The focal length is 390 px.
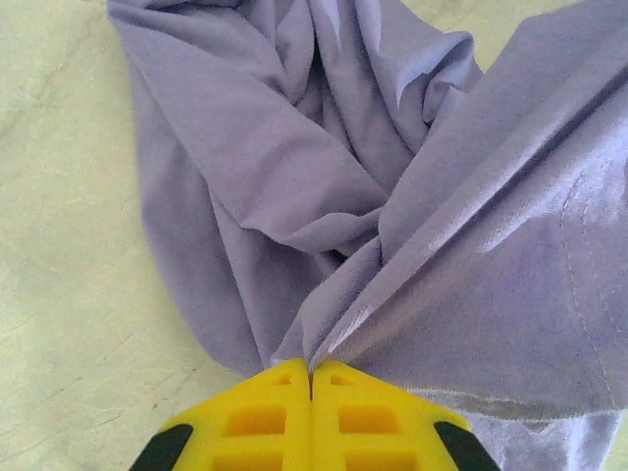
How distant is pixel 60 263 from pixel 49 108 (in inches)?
3.17

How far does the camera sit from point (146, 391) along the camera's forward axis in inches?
6.84

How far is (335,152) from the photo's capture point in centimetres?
17.0

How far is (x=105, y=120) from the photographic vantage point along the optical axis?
0.199 metres

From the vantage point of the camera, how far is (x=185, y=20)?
166 mm

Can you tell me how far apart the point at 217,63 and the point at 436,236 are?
0.418 feet

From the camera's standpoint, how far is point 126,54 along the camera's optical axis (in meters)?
0.210

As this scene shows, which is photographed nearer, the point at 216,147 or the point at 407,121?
the point at 216,147

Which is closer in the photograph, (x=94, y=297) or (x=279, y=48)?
(x=94, y=297)

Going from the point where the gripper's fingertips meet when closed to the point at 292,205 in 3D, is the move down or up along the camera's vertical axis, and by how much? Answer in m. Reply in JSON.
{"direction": "up", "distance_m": 0.048}

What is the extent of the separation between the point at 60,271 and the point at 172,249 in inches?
2.16

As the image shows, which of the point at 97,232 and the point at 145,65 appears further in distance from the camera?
the point at 97,232

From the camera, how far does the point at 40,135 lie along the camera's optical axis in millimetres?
189

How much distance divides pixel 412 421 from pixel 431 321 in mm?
54

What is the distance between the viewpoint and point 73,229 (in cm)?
18.3

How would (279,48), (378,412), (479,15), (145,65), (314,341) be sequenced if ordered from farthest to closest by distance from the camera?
(479,15) → (279,48) → (145,65) → (314,341) → (378,412)

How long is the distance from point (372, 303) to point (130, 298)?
5.31 inches

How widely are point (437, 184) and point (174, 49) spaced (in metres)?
0.122

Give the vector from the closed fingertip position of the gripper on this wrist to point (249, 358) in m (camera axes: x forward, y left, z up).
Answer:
(0.069, 0.025, -0.016)

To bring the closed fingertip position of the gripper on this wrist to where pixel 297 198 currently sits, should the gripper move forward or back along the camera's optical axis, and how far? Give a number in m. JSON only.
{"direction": "forward", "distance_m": 0.065}

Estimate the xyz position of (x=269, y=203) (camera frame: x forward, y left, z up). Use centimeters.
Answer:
(16.2, 1.6, 1.4)

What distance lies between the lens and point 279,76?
0.189 meters

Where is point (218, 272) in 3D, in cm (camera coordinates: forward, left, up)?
(17.5, 4.1, -1.6)

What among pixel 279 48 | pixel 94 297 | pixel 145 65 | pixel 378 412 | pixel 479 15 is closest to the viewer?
pixel 378 412

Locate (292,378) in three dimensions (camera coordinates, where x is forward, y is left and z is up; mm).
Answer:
(81, 3, -30)

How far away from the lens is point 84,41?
0.206 m

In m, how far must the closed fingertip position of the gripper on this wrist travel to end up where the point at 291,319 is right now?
0.072
